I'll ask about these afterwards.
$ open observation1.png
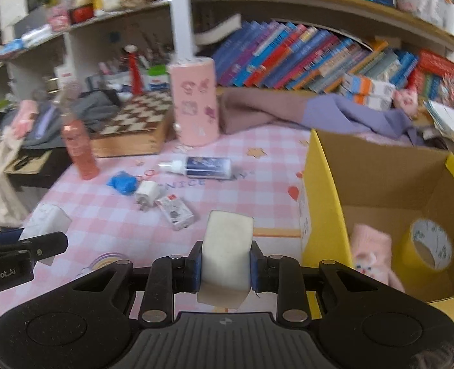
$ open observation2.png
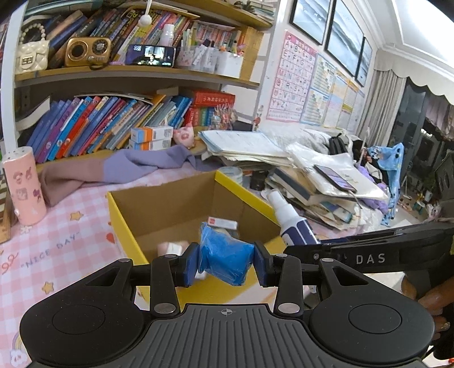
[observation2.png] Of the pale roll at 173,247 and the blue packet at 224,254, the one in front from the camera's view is the blue packet.
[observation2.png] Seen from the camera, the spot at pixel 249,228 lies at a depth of 17 in.
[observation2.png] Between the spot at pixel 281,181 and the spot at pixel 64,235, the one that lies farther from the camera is the spot at pixel 281,181.
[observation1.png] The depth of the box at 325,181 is 8 in.
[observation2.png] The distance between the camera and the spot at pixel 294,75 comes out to 55 in.
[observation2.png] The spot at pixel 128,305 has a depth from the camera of 2 in.
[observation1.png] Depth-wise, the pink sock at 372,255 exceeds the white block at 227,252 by 4 in.
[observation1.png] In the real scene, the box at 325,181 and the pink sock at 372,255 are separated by 5 in, point to point.
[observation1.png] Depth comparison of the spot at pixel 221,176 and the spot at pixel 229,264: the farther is the spot at pixel 221,176.
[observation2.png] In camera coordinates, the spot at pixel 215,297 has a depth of 11 in.
